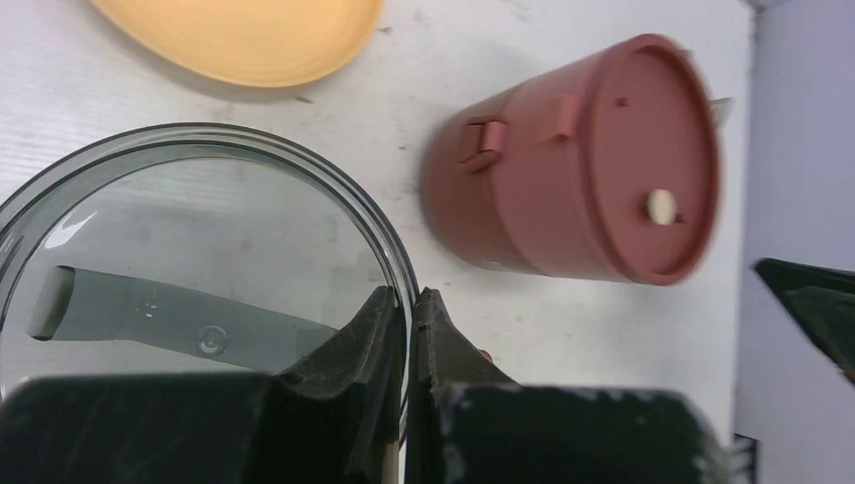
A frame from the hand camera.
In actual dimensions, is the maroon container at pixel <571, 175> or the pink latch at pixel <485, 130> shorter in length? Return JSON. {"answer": "pink latch"}
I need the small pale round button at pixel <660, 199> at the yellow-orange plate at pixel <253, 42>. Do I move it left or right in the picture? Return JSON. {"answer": "left"}
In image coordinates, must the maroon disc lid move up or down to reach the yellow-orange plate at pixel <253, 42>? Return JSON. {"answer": "up"}
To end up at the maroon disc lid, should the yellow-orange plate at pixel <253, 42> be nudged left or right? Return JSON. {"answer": "right"}
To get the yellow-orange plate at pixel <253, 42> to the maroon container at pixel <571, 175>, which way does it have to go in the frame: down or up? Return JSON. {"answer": "down"}
